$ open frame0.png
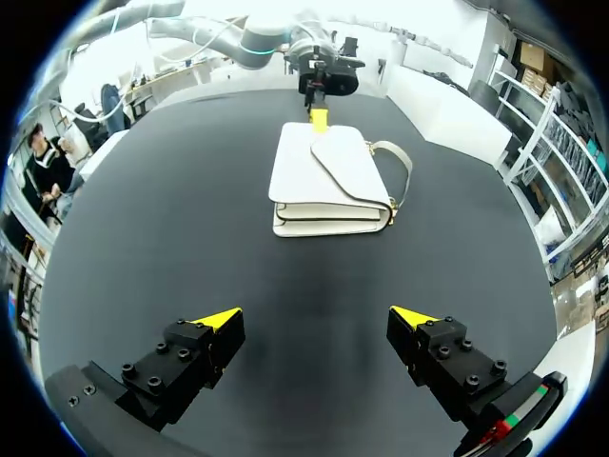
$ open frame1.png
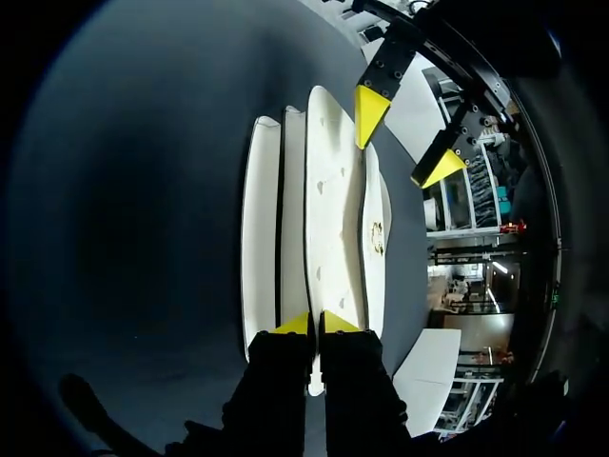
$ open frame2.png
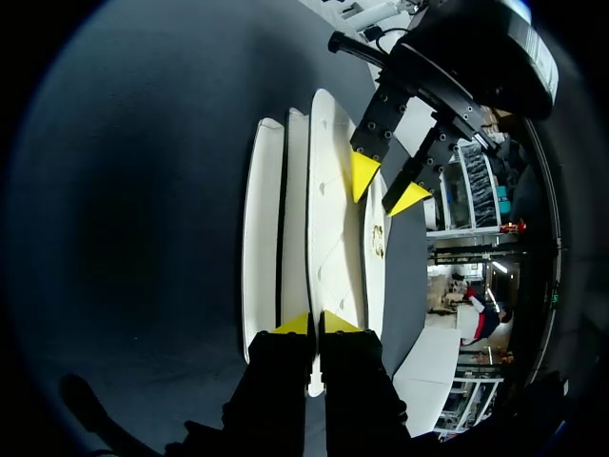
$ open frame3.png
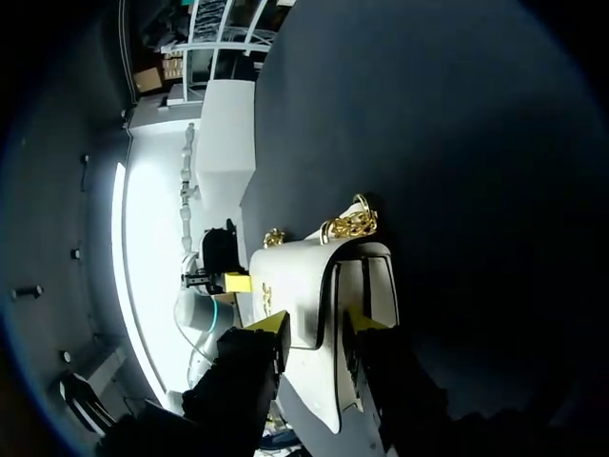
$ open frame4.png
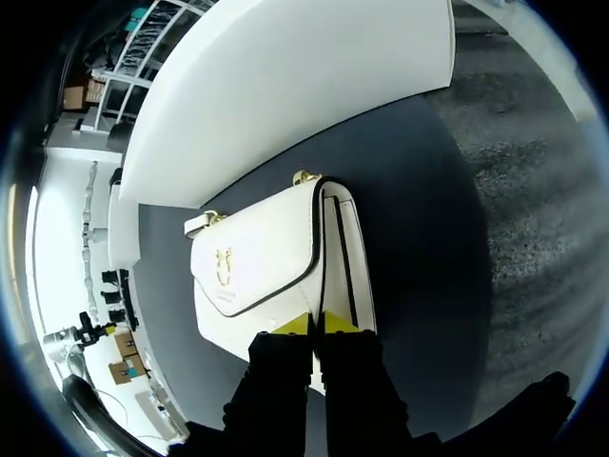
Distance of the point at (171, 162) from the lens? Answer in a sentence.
The camera is 16.8 centimeters from the point at (171, 162).

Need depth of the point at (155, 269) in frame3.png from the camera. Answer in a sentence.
The depth is 198.0 centimeters.

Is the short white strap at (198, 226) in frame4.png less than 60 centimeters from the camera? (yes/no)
Yes

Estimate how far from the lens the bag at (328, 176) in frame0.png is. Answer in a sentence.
That's 22.0 centimeters.

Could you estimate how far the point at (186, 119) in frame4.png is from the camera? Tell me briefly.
12.3 centimeters, roughly.

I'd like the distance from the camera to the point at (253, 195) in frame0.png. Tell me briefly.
Estimated at 26.6 centimeters.

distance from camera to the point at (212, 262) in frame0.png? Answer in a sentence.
That's 20.9 centimeters.

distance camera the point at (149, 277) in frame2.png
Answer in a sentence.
The depth is 8.7 centimeters.

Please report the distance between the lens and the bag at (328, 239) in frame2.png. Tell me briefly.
Approximately 12.4 centimeters.

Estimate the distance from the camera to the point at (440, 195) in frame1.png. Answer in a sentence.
The point at (440, 195) in frame1.png sits about 233.3 centimeters away.

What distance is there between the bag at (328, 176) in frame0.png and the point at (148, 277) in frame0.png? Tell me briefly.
Approximately 25.6 centimeters.

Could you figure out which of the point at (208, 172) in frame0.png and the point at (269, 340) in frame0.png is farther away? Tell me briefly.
The point at (208, 172) in frame0.png, I'd say.

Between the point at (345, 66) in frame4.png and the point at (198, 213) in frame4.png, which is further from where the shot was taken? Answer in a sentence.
The point at (198, 213) in frame4.png is further away.

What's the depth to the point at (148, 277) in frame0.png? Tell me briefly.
Close to 18.6 centimeters.

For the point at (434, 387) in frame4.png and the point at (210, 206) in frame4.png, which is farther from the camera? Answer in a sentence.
My answer is the point at (210, 206) in frame4.png.

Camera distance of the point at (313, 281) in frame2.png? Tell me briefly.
Estimated at 10.8 centimeters.

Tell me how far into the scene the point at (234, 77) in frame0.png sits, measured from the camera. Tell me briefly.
Maybe 67.3 centimeters.

